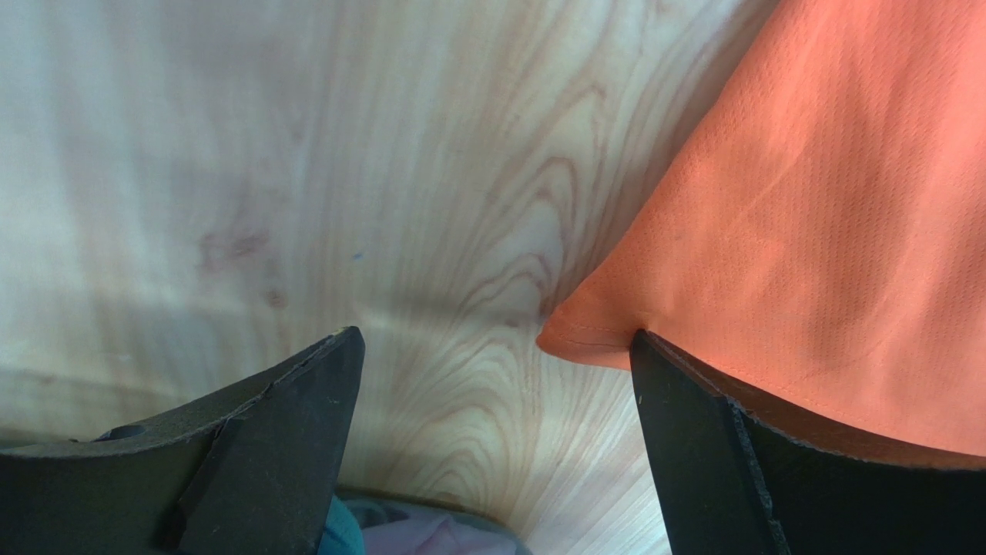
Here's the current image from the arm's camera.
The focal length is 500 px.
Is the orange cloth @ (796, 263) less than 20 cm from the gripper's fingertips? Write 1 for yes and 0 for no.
1
